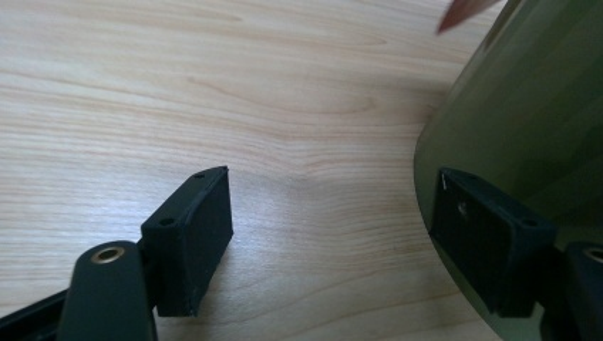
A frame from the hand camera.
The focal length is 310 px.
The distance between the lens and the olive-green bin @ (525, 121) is 8.2 cm.
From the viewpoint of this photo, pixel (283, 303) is 10.5 cm away.
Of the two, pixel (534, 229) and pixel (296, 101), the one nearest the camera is pixel (534, 229).
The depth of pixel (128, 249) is 6.4 cm.
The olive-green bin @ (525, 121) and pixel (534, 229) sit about 3.3 cm from each other.
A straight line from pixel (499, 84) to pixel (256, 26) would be 14.2 cm long.
